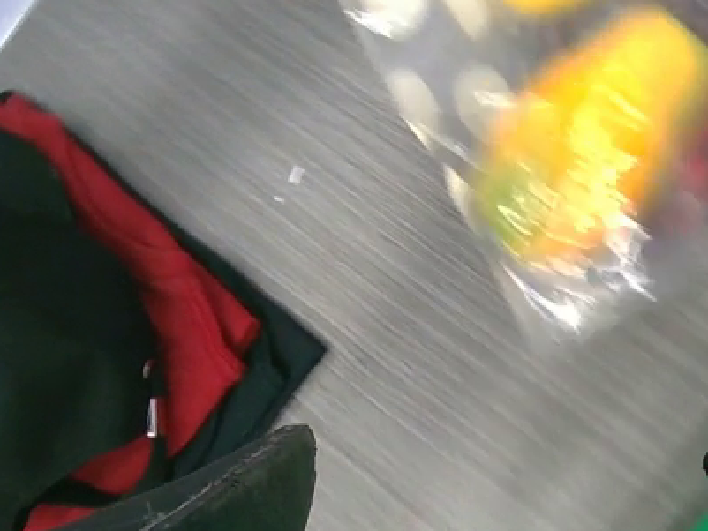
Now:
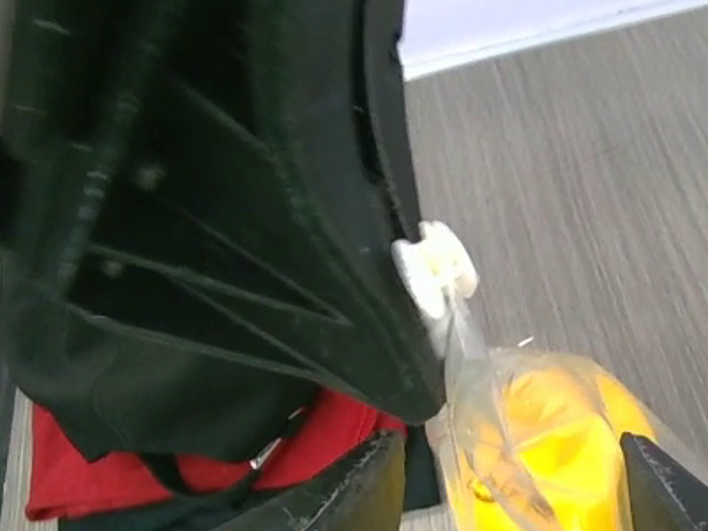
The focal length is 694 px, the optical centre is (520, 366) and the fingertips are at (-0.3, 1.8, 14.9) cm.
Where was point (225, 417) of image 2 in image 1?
[87, 413]
